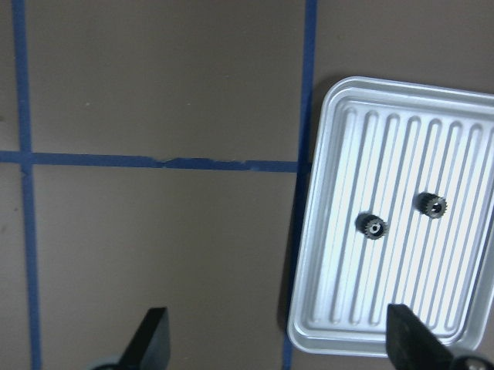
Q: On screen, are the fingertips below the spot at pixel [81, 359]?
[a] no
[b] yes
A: a
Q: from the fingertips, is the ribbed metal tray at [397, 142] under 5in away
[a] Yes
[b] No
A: b
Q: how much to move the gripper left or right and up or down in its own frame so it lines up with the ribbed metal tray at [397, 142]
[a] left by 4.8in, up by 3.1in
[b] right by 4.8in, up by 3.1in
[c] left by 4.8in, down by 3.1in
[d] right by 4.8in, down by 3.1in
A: b
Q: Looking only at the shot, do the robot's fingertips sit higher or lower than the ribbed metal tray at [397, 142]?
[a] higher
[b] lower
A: b
